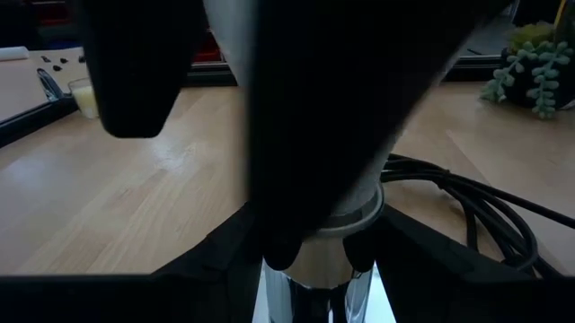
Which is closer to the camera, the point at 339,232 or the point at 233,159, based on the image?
the point at 339,232

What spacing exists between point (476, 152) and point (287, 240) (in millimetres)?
259

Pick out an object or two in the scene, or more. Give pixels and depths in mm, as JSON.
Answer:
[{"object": "silver socket", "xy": [314, 264], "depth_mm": 84}]

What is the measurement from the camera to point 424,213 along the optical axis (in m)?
0.20

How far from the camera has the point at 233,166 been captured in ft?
0.86

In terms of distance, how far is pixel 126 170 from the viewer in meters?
0.26

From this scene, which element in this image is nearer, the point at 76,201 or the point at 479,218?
the point at 479,218

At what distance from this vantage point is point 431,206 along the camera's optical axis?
20.1cm

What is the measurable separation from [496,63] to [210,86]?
1.543 ft

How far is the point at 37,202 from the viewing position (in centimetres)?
22.6

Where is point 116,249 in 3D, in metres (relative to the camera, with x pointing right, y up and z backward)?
(-0.108, -0.053, -0.179)

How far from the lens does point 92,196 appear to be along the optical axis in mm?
230

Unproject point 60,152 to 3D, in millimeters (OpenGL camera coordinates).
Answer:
(-240, 13, -302)

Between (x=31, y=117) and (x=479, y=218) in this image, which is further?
(x=31, y=117)

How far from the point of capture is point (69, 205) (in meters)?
0.22

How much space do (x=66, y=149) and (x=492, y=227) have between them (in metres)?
0.38

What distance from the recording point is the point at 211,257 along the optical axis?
0.07 m

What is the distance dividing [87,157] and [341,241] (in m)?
0.30
